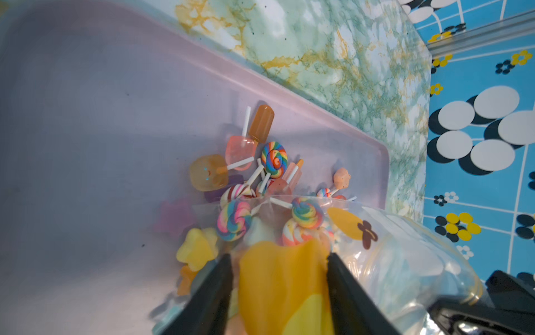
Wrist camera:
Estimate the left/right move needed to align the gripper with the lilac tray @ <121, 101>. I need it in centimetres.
8.2 cm left, approximately.
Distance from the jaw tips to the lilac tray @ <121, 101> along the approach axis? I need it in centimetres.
About 3.8 cm.
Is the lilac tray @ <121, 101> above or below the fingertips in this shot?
In the shot, the lilac tray @ <121, 101> is above the fingertips.
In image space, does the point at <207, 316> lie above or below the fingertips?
In the frame, the point at <207, 316> is below the fingertips.
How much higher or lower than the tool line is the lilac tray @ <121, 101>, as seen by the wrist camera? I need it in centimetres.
6.8 cm up in the wrist view.
